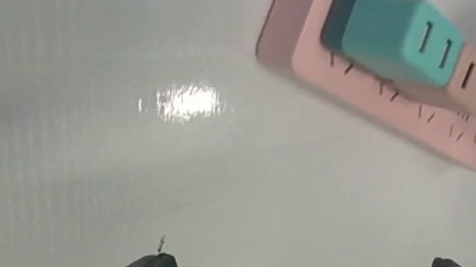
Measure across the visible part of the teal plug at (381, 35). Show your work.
Physical span: about 5.9 cm
Edges: (324, 27), (461, 47)
Span in the image = sqrt((461 - 324)^2 + (47 - 27)^2) = 138 px
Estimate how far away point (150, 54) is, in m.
0.220
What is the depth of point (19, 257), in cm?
21.1
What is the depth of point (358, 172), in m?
0.343
